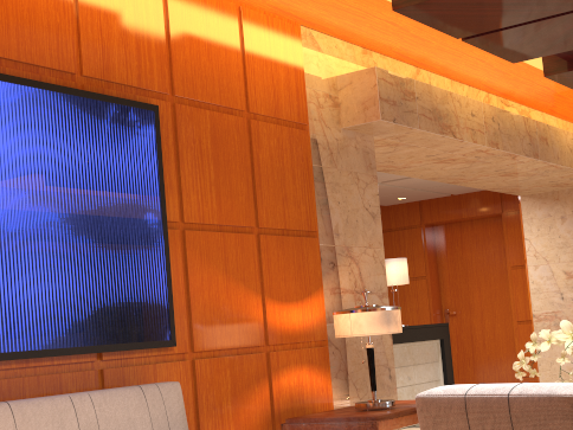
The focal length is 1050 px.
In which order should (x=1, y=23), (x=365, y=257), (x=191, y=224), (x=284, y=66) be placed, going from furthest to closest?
1. (x=365, y=257)
2. (x=284, y=66)
3. (x=191, y=224)
4. (x=1, y=23)

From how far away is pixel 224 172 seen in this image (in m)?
6.89

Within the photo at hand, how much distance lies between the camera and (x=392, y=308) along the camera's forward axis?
686 cm

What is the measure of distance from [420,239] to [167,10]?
10099 mm

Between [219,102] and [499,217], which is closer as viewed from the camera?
[219,102]

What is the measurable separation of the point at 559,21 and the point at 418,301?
875 cm

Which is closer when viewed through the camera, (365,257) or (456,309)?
(365,257)

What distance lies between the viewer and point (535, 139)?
1095cm

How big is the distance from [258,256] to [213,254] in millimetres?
526

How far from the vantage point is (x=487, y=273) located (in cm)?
1594

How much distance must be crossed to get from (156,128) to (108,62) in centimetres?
49

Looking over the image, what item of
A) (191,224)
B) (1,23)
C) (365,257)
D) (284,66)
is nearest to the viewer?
(1,23)

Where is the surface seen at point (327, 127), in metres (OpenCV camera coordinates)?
(0.31, -0.68, 8.17)

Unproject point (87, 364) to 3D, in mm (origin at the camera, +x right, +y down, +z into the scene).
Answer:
(-1084, 810, 5649)

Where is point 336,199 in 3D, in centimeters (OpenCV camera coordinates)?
(39, -12, 814)

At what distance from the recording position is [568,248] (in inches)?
533

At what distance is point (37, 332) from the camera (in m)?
5.29

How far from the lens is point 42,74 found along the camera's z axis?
18.6ft

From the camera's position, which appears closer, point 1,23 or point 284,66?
point 1,23

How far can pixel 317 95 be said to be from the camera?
8109 millimetres

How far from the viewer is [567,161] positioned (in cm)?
1170

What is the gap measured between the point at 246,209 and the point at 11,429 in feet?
8.82

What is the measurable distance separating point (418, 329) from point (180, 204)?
20.8ft
